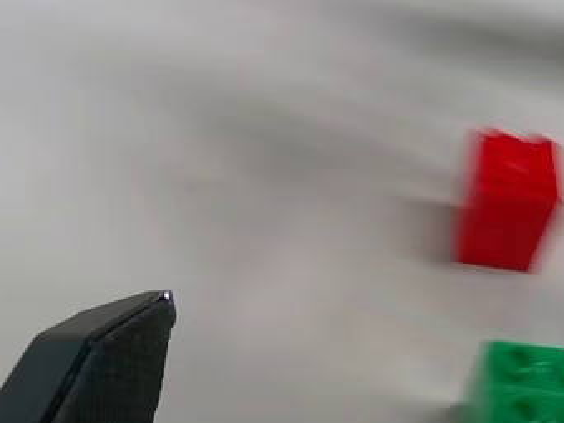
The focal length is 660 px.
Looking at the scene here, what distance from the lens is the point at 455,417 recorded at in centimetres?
19.0

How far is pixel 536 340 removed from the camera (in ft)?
0.689

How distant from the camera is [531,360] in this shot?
0.163 m

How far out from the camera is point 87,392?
71 millimetres

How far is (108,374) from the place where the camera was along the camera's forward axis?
7.6 centimetres

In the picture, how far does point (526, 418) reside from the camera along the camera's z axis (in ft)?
0.508

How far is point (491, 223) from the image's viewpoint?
0.225 m

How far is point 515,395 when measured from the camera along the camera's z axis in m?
0.159

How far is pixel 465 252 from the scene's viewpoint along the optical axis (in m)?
0.235
